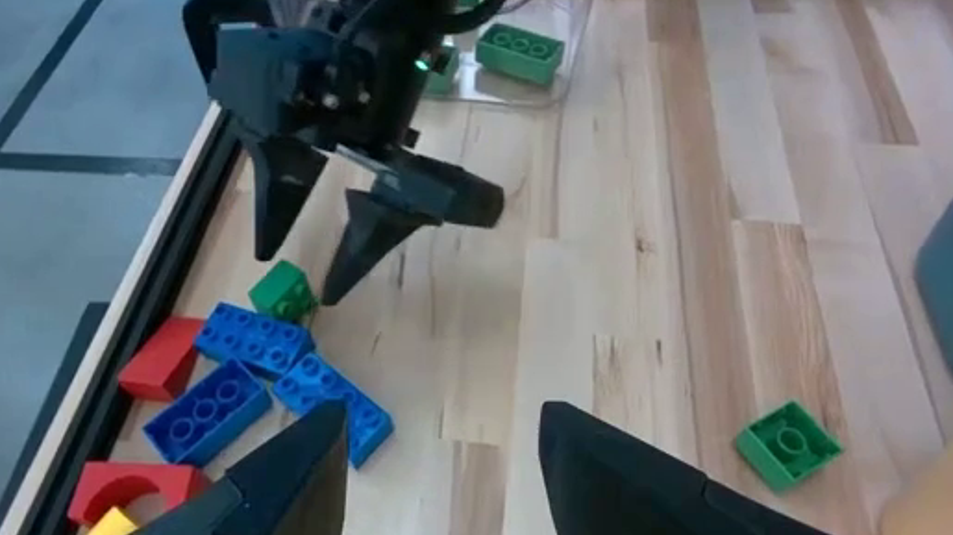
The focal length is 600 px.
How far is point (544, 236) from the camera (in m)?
0.401
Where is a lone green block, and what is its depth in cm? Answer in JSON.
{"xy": [785, 441], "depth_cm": 29.9}
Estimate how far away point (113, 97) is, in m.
1.901
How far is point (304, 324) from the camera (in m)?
0.381
